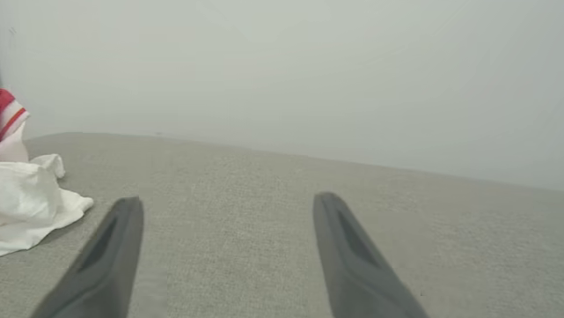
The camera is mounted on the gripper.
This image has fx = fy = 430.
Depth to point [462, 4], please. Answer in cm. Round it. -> 59
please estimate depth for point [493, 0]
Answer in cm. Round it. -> 58
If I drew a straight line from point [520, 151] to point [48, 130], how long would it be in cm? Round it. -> 78
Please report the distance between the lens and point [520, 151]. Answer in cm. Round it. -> 65
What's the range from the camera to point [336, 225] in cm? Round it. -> 9
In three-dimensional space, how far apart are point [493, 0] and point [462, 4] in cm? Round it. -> 4
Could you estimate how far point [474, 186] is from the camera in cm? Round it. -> 47
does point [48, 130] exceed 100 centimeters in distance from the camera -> no
